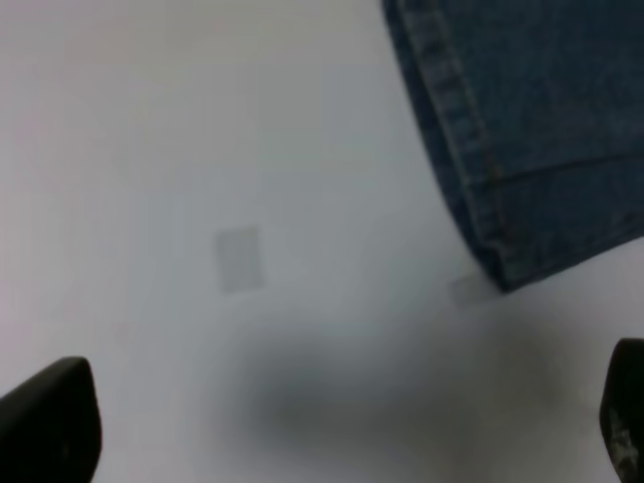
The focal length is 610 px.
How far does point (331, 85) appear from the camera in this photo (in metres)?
0.260

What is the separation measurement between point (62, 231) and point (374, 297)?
0.122 meters

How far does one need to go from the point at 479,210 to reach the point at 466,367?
0.212 ft

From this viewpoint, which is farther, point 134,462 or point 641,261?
point 641,261

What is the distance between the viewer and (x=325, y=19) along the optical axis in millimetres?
264

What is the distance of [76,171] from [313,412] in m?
0.127

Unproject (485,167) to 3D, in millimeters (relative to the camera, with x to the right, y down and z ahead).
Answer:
(69, -28, 255)

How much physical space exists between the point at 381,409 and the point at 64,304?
125 millimetres

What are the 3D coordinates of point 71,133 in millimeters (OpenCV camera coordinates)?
(-93, -39, 232)

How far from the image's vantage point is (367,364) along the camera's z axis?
245 mm

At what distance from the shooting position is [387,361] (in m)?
0.247

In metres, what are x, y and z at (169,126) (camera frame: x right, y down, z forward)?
(-0.059, -0.043, 0.241)

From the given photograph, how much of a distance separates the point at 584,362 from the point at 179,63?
0.209 metres

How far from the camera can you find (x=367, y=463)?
0.786 feet

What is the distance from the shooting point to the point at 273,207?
0.807 feet

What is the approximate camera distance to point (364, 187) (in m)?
0.256

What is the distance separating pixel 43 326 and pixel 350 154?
0.443ft

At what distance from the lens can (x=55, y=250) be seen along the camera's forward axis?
0.225 metres

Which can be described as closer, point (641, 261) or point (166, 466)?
point (166, 466)

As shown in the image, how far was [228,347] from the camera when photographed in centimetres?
23.5
